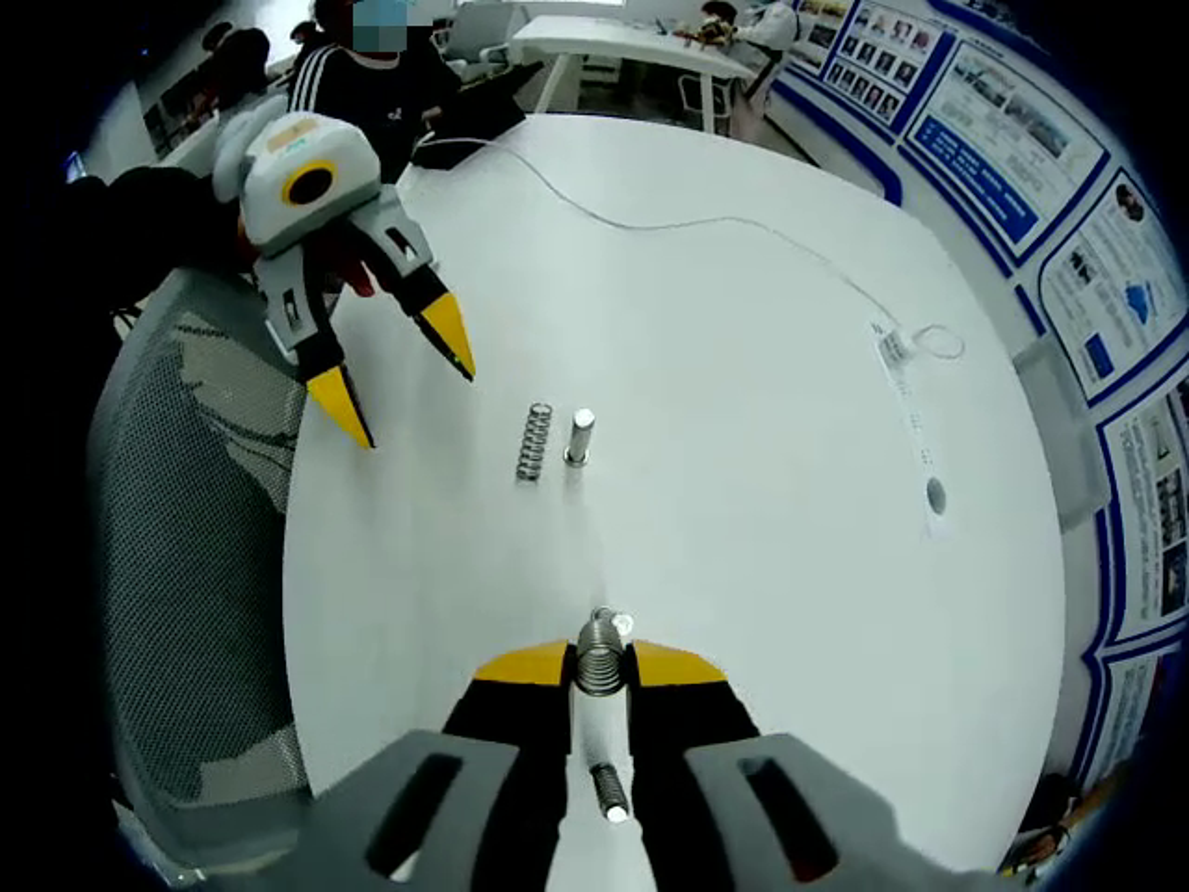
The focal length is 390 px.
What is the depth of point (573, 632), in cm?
22.6
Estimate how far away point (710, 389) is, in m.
0.303
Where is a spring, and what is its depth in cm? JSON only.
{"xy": [530, 459], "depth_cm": 25.5}
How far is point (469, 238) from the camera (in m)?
0.334
